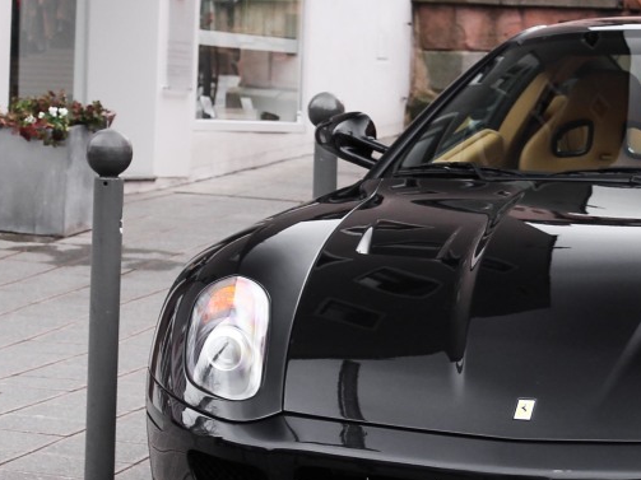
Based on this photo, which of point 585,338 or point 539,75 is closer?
point 585,338

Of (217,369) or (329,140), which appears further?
(329,140)

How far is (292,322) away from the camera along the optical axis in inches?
186

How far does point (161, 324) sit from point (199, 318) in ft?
0.92

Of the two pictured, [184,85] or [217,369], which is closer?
[217,369]

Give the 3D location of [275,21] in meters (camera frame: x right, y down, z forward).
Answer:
(-0.32, -1.56, 14.77)

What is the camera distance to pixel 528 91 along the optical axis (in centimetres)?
607

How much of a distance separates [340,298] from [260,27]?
9885 millimetres

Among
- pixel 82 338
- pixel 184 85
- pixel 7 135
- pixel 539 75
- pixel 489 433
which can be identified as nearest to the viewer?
pixel 489 433

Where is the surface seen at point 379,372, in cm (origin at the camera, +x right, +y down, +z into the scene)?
(13, 29, 454)

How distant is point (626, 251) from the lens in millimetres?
4893

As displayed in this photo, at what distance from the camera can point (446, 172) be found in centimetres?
579

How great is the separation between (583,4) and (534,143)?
35.1 feet

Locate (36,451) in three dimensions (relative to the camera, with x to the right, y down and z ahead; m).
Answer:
(-0.87, 0.64, 6.38)

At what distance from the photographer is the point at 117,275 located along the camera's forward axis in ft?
17.8

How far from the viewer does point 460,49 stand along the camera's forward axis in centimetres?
1688

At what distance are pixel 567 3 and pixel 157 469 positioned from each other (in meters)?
11.9

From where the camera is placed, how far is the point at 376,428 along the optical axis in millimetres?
4433

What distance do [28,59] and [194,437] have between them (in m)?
8.49

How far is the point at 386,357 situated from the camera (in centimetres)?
458

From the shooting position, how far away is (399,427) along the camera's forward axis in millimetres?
4419

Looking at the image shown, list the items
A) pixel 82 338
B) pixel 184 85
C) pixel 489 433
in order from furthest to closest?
pixel 184 85
pixel 82 338
pixel 489 433

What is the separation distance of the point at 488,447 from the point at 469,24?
12.7 metres
